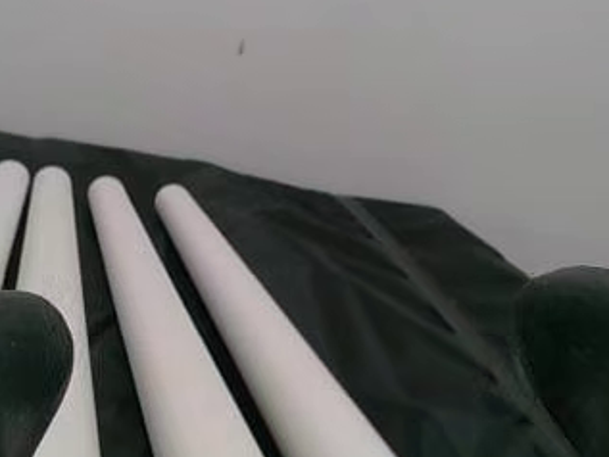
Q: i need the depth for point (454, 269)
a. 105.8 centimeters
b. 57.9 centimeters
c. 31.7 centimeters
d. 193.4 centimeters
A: b.
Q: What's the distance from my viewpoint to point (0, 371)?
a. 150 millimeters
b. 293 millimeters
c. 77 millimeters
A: c.
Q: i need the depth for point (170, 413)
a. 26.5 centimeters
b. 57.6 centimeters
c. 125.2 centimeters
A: a.
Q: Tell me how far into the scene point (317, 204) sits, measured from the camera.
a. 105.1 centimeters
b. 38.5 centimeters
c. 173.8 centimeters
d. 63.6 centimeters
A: d.
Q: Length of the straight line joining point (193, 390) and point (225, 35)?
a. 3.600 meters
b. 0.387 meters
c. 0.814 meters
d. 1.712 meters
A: b.
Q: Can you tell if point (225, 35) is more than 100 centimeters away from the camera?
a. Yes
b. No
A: b.
